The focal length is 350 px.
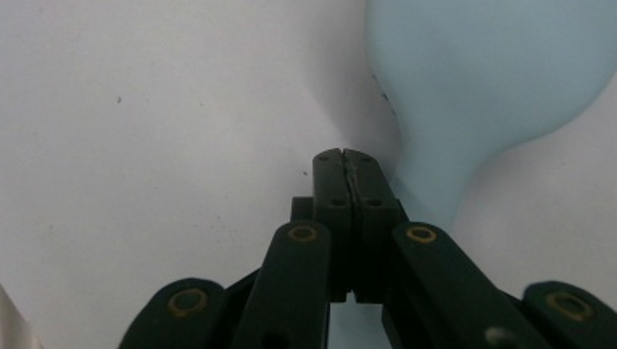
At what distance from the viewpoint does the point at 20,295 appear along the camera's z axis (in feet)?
0.44

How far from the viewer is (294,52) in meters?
0.13

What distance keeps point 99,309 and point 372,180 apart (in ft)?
0.38

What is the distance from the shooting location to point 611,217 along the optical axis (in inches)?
4.69

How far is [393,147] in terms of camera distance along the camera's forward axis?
12.6 centimetres

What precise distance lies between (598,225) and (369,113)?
0.09 meters

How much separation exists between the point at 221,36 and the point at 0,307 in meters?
0.14

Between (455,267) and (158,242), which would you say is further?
(158,242)

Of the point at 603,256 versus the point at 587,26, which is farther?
the point at 603,256

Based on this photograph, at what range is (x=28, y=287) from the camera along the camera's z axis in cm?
13.5

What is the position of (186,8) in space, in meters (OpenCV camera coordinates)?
(-0.047, -0.064, 0.135)

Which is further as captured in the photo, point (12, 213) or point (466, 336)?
point (12, 213)

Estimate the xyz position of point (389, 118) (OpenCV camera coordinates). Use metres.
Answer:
(0.029, -0.021, 0.127)

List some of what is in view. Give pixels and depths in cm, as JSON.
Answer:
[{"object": "hairbrush", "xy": [495, 66], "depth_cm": 7.4}]

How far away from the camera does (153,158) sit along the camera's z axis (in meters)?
0.13

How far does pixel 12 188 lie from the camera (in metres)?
0.14

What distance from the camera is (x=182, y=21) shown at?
0.13 m

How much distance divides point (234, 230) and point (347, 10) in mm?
92
